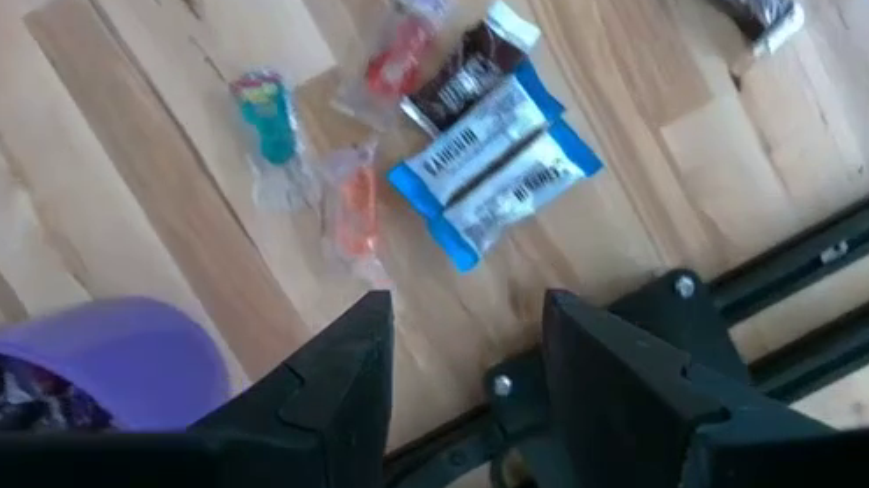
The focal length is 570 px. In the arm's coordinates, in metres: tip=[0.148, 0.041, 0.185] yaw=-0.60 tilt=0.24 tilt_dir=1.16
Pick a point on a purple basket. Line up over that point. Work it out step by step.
Purple basket: at (62, 366)
Spot straight below the gripper: (459, 206)
Gap right in the picture ≈ -0.142 m
Gap up in the picture ≈ -0.046 m
Picture right, in the arm's axes = (cos(yaw), sin(yaw)) = (cos(-0.60), sin(-0.60)) = (0.825, -0.565)
Picture up, in the arm's axes = (-sin(yaw), cos(yaw)) = (0.565, 0.825)
Move = gap right × picture right + gap up × picture up = -0.142 × (0.825, -0.565) + (-0.046) × (0.565, 0.825) = (-0.143, 0.042) m
New position = tip + move = (0.148, 0.041) + (-0.143, 0.042) = (0.005, 0.083) m
Length of the move = √((-0.143)² + 0.042²) = 0.149 m
Lined up to begin with (within 0.02 m)? 0.149 ≥ 0.02, so no
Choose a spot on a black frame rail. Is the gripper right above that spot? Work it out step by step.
Black frame rail: at (833, 251)
Spot straight below the gripper: (459, 206)
Gap right in the picture ≈ 0.194 m
Gap up in the picture ≈ -0.023 m
Picture right, in the arm's axes = (cos(yaw), sin(yaw)) = (cos(-0.60), sin(-0.60)) = (0.825, -0.565)
Picture up, in the arm's axes = (-sin(yaw), cos(yaw)) = (0.565, 0.825)
Move = gap right × picture right + gap up × picture up = 0.194 × (0.825, -0.565) + (-0.023) × (0.565, 0.825) = (0.147, -0.129) m
New position = tip + move = (0.148, 0.041) + (0.147, -0.129) = (0.295, -0.088) m
Length of the move = √(0.147² + (-0.129)²) = 0.196 m
Lined up (within 0.02 m)? 0.196 ≥ 0.02, so no
